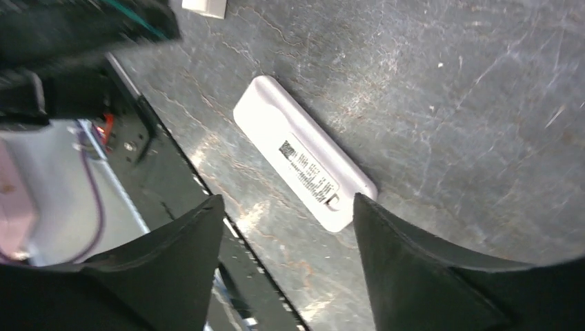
Estimate the camera's range to the surface at 187,94. Give it in centimeters. Answer in JSON.
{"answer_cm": 30.0}
Looking at this photo, what's the depth of the surface at 246,176? Give it in centimeters. Answer in JSON.
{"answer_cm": 27.6}
How far is the surface at 469,222 from where the picture was taken? Give it in centimeters. Answer in JSON.
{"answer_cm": 18.7}
Who is nearer to the camera, the surface at 581,166 or the surface at 243,100? Answer in JSON.
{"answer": "surface at 581,166"}
the surface at 284,243 vs the surface at 138,136, which is further away
Answer in JSON.
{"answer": "surface at 138,136"}
What's the length of the vector from the surface at 187,94 to the surface at 243,100? Give it in centimeters. Answer in JSON.
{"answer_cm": 8.9}
